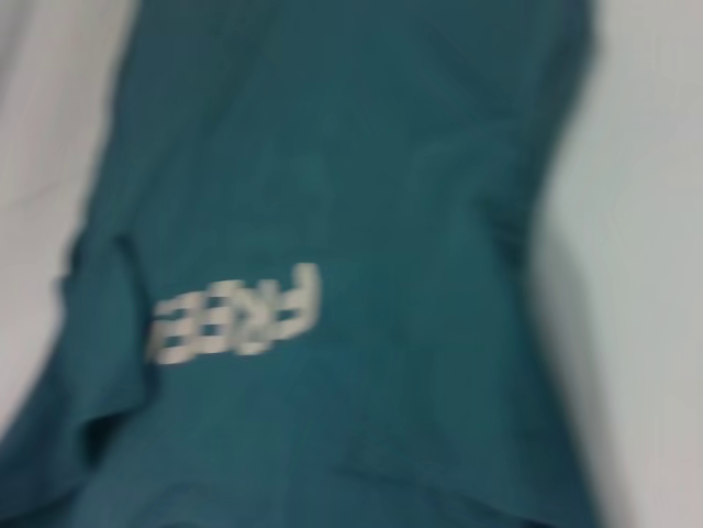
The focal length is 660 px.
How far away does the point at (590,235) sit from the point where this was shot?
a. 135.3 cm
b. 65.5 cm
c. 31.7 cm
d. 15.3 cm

c.

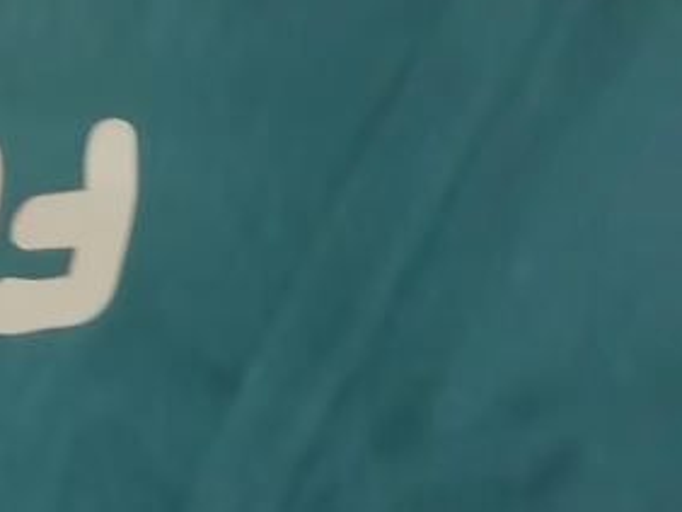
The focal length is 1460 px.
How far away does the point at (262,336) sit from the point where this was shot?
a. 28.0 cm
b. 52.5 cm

a.

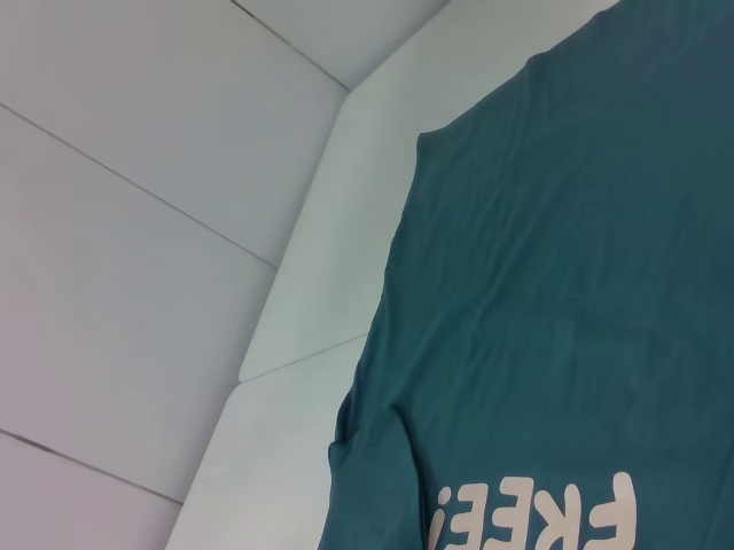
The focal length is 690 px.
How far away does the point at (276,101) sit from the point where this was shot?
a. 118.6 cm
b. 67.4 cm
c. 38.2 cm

a.

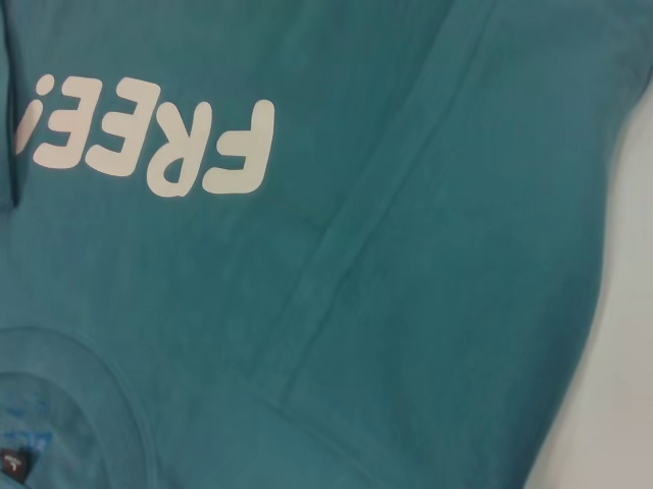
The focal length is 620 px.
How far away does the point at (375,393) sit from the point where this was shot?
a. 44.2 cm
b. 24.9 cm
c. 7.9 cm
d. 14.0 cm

b.

